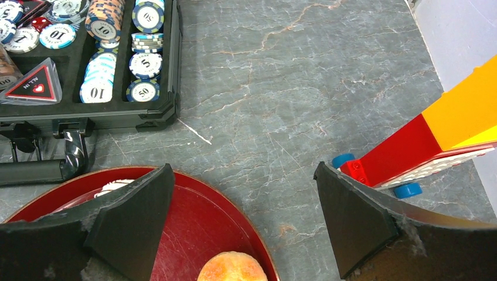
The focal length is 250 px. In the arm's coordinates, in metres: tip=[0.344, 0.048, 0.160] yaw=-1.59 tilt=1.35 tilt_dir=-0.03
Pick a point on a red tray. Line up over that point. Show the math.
Red tray: at (209, 229)
Going straight down, the gripper lands at: (238, 211)
Gap right in the image ≈ -0.031 m
Gap up in the image ≈ -0.017 m
Image right, in the arm's axes = (cos(yaw), sin(yaw)) = (cos(-1.59), sin(-1.59)) = (-0.019, -1.000)
Image up, in the arm's axes = (-sin(yaw), cos(yaw)) = (1.000, -0.019)
Move = gap right × image right + gap up × image up = -0.031 × (-0.019, -1.000) + (-0.017) × (1.000, -0.019) = (-0.016, 0.031) m
New position = tip + move = (0.344, 0.048) + (-0.016, 0.031) = (0.328, 0.079) m
Length of the move = √((-0.016)² + 0.031²) = 0.035 m
Lined up to begin with (within 0.02 m)? 0.035 ≥ 0.02, so no
